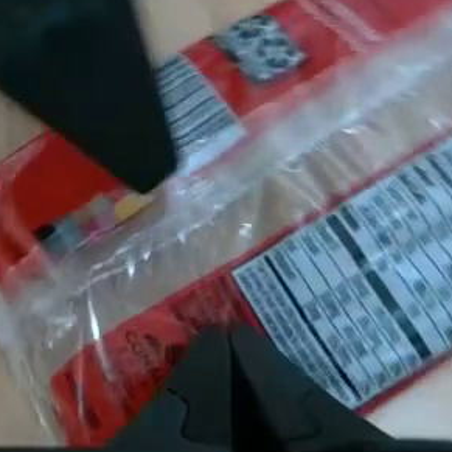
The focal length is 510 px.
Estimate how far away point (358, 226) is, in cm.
10.1
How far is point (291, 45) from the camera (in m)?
0.11
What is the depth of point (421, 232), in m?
0.10
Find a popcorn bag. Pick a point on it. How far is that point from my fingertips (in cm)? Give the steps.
Where the fingertips would meet: pixel (223, 348), depth ≈ 10.9 cm
Popcorn bag: pixel (415, 118), depth ≈ 10.6 cm
Ahead = object depth − fingertip depth = 10.6 − 10.9 = -0.3 cm
Right of the fingertips ≈ 4.0 cm
Down from the fingertips ≈ -4.8 cm
Distance = √(ahead² + right² + down²) = √((-0.3)² + 4.0² + (-4.8)²) = 6.3 cm
